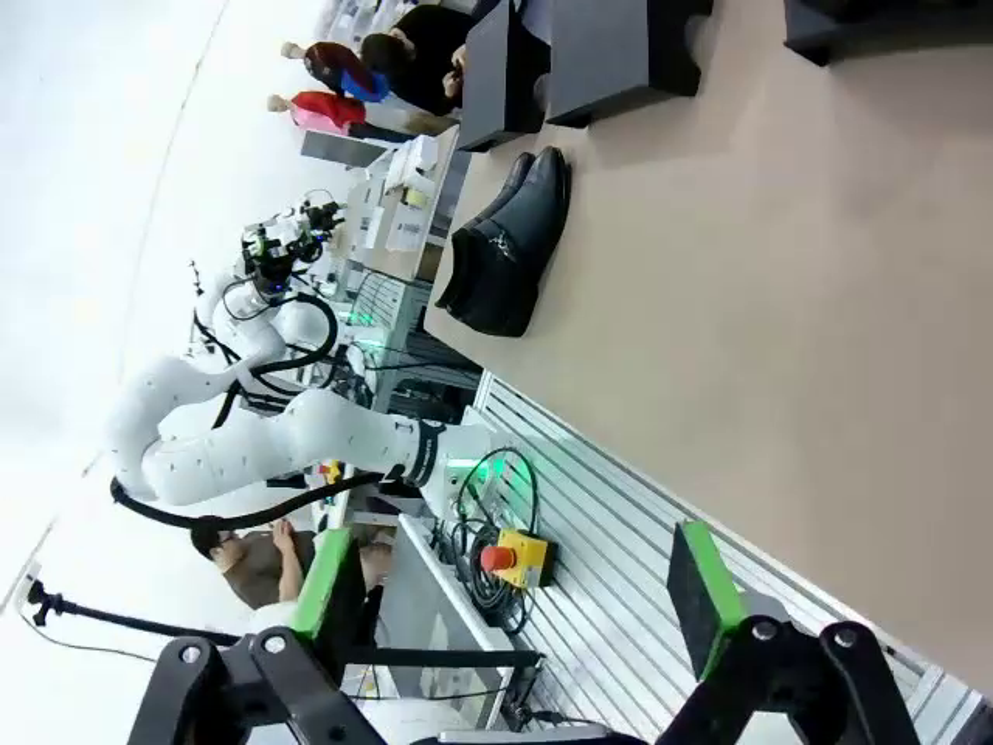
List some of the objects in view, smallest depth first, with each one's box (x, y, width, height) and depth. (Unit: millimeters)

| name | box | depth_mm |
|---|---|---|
| black box | [548, 0, 166, 127] | 530 |
| black leather shoe | [448, 147, 123, 190] | 704 |
| black leather shoe | [436, 152, 99, 158] | 777 |
| black box | [458, 0, 91, 152] | 801 |
| white box | [407, 135, 31, 37] | 2040 |
| white box | [386, 203, 41, 48] | 2152 |
| white box | [385, 141, 26, 51] | 2377 |
| white box | [362, 206, 23, 44] | 2746 |

